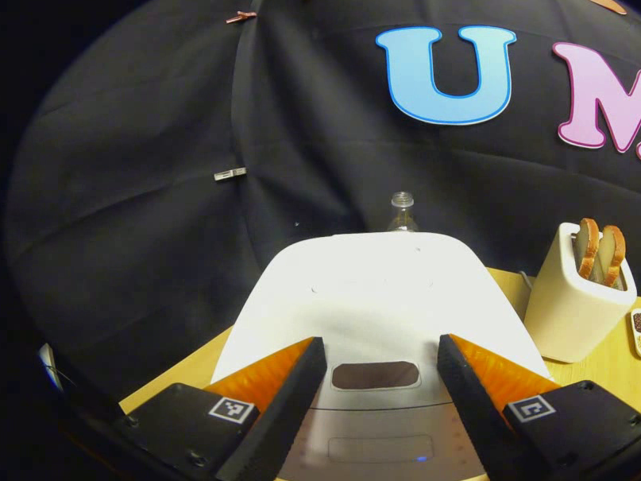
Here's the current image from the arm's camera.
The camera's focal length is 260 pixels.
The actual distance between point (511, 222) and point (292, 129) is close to 641mm.
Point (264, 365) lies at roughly 120mm from the camera.
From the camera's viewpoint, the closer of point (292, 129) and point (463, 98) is point (463, 98).
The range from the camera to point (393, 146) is 535mm.
